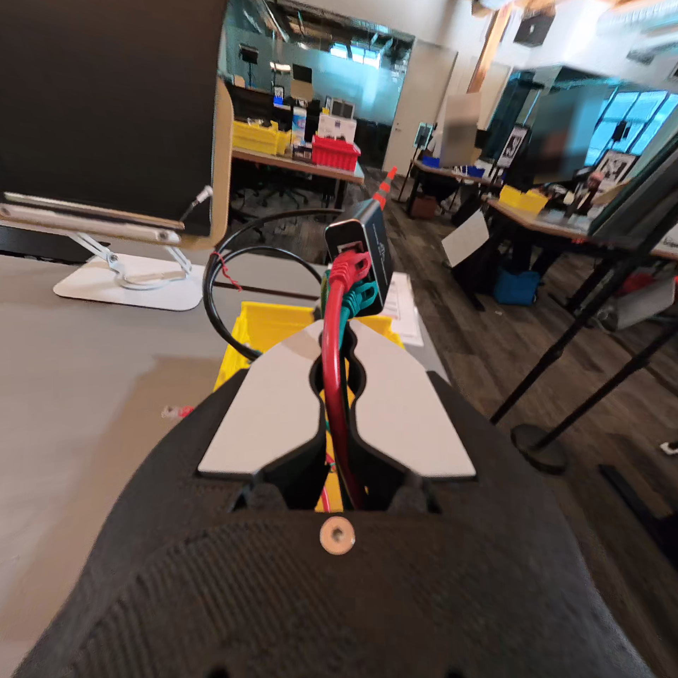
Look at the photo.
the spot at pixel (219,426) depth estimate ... 0.07 m
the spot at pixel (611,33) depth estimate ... 4.71 m
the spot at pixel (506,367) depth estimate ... 1.78 m
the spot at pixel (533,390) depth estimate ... 1.65 m
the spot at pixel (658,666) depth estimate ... 0.80 m
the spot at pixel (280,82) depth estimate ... 4.63 m
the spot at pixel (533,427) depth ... 1.39 m
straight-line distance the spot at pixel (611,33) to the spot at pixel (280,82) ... 5.54 m
